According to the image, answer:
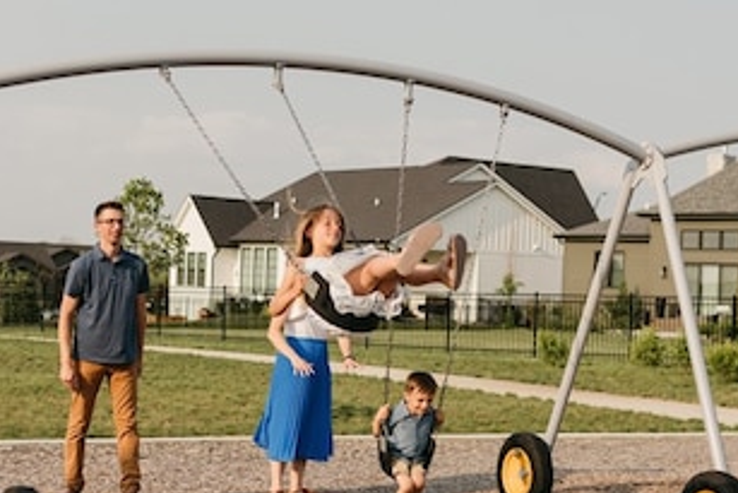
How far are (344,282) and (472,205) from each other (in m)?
42.8

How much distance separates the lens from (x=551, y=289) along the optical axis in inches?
2149

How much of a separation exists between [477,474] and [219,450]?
2.50 metres

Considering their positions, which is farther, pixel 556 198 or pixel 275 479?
pixel 556 198

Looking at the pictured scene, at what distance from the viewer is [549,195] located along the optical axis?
5894 centimetres

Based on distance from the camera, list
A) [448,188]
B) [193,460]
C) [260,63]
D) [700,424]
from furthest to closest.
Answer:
1. [448,188]
2. [700,424]
3. [193,460]
4. [260,63]

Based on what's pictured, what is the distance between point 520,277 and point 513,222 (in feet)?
7.10

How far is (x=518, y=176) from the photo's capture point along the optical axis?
57.9 m

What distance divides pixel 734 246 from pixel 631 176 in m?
37.8

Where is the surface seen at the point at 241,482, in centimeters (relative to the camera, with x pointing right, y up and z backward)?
(-95, -176, -1091)

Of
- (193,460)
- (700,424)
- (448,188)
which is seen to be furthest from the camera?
(448,188)

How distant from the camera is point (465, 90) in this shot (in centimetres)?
880

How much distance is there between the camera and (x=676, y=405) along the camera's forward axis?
1978cm

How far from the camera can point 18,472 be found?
1154 cm

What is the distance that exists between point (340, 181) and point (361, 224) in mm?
2777

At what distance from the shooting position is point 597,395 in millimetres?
21082

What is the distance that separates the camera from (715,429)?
8.27 metres

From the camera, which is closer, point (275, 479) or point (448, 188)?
point (275, 479)

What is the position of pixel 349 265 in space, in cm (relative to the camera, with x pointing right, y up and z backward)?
(-11, -11, -857)

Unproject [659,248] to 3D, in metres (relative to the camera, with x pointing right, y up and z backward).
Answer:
(9.50, -0.08, -47.87)

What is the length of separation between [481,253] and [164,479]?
141ft

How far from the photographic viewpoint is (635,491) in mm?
10831

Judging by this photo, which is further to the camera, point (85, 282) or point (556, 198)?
point (556, 198)
